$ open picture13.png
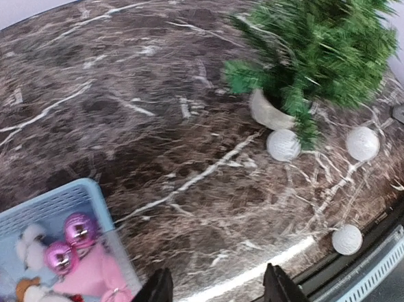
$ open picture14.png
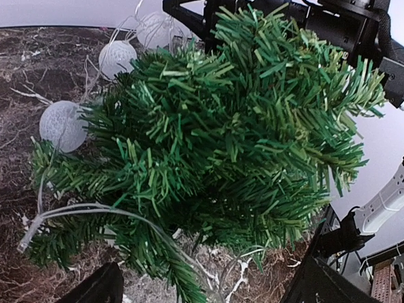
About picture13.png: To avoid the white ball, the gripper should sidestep left.
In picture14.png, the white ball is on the left.
